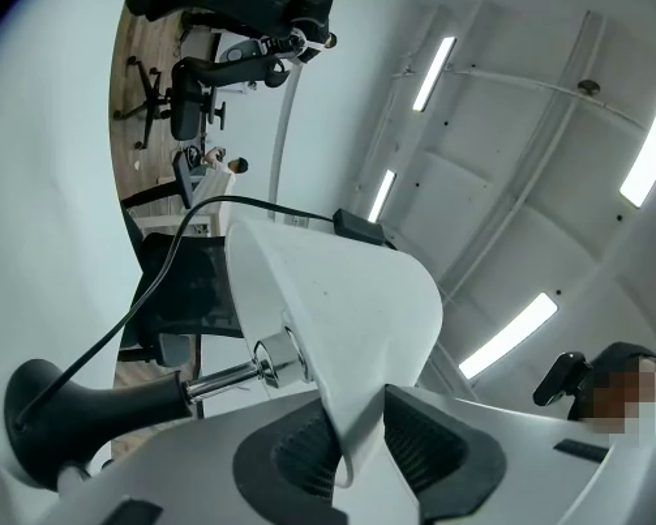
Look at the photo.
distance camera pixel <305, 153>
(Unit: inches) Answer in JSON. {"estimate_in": 144.8}
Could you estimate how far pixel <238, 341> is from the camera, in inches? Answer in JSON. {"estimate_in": 111.1}
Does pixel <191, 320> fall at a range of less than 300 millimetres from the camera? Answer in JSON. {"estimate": false}
